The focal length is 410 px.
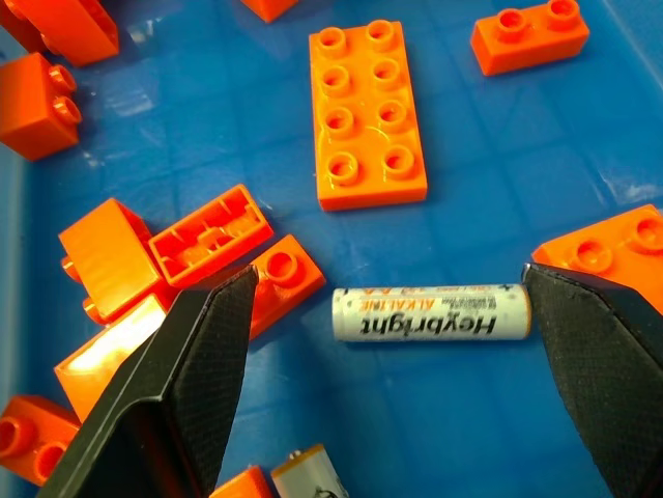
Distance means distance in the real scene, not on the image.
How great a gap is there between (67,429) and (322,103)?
0.372ft

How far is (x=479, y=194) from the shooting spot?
12.2cm

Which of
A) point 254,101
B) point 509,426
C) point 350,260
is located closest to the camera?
point 509,426

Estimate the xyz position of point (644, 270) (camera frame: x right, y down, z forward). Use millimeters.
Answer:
(81, 6, 103)

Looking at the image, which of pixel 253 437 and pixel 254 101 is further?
pixel 254 101

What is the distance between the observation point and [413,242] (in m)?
0.119

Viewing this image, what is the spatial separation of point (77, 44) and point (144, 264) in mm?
101

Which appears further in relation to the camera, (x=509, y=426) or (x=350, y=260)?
(x=350, y=260)

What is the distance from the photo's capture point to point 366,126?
12.4 centimetres

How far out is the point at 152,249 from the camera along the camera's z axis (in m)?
0.112

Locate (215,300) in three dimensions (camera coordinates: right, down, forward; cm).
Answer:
(-2.1, 1.0, 7.5)

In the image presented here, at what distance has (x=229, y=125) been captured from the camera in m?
0.142

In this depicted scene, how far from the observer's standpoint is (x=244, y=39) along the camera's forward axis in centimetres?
15.6

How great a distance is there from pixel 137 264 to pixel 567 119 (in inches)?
5.40

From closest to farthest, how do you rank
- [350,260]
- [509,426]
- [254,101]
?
[509,426], [350,260], [254,101]

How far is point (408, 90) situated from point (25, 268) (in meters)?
0.133

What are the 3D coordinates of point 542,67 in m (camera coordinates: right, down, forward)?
(0.072, -0.061, 0.137)

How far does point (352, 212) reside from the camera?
124 mm

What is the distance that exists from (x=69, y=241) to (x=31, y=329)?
0.100 ft

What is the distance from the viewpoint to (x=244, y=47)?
0.509 feet

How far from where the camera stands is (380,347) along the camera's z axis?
0.361ft

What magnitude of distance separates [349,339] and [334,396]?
0.61 inches

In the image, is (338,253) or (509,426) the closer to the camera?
(509,426)
